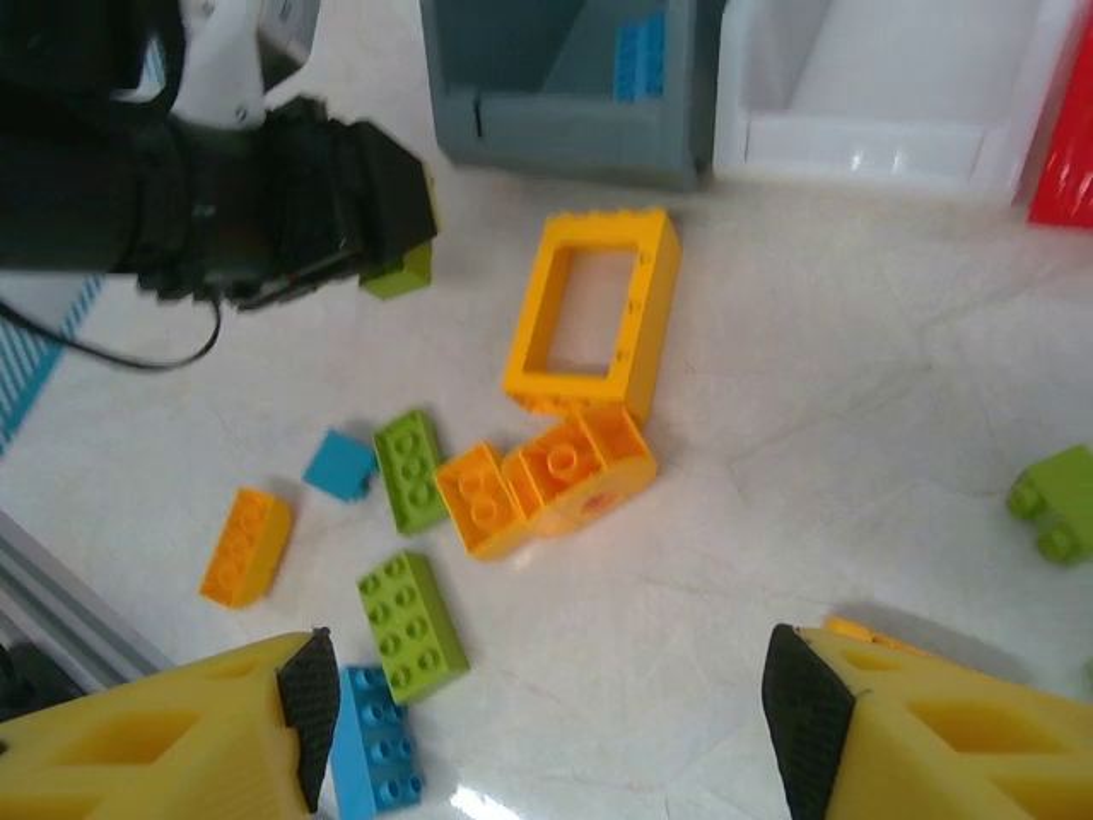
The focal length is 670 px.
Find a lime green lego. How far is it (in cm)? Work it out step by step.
Pixel: (422, 656)
Opposite edges: (385, 564), (435, 691)
Span in the image = √((435 - 385)² + (691 - 564)²) = 136 px
Actual span ≈ 6.4 cm
Depth = focal length × actual span / span in the image = 670 × 6.4 / 136 = 31.5 cm
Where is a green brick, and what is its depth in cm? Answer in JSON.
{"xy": [407, 451], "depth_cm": 35.5}
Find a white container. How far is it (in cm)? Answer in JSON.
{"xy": [882, 93], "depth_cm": 31.9}
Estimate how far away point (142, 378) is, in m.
0.506
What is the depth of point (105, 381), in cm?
52.6
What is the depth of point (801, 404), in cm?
28.7
